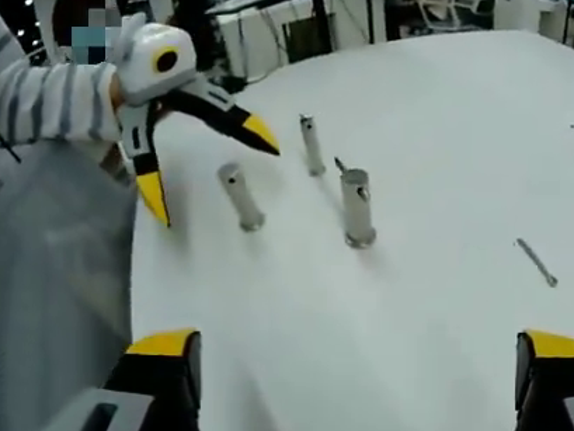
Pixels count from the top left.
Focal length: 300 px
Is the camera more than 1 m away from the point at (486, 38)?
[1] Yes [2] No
[2]
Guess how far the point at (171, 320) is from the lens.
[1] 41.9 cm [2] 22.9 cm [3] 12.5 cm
[2]
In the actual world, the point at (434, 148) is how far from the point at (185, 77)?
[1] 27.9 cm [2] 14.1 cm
[1]
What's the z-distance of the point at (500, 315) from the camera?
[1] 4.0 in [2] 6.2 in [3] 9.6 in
[2]
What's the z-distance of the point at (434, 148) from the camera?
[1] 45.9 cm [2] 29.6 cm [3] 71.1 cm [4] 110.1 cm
[2]
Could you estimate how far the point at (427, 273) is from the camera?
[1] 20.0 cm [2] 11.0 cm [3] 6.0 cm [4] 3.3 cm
[1]
